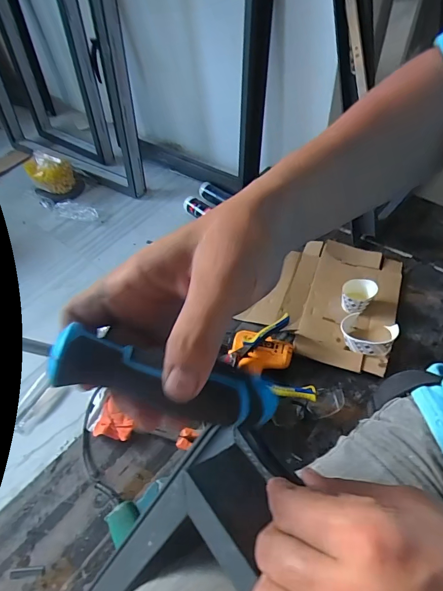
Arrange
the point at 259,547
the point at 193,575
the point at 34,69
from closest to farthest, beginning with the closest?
1. the point at 259,547
2. the point at 193,575
3. the point at 34,69

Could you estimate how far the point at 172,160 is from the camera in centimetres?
120.2

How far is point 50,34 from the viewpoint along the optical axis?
1.42 meters

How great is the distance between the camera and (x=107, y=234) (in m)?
1.05

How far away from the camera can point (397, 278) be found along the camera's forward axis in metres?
0.83

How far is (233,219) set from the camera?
0.17 metres

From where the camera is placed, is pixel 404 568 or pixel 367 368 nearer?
pixel 404 568

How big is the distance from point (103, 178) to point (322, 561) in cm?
123.6

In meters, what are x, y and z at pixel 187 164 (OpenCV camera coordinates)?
(-0.112, -0.429, 1.183)

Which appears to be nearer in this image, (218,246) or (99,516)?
(218,246)

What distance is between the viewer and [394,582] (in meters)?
0.13

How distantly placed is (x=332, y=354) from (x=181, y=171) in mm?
785

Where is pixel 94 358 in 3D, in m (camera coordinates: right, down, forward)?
(-0.057, 0.028, 0.163)

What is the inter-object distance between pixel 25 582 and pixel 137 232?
0.80 meters

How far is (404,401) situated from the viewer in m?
0.34

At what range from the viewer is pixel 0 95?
131.8cm

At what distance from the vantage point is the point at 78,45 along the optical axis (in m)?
1.08

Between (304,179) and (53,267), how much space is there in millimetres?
947

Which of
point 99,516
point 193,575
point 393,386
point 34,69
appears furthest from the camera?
point 34,69

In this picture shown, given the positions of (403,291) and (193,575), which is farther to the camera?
(403,291)

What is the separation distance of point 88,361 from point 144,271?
4.9 centimetres

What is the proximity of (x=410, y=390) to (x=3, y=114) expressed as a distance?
161.9cm

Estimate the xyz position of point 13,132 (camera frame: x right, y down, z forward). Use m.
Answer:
(-0.786, -0.617, 1.363)
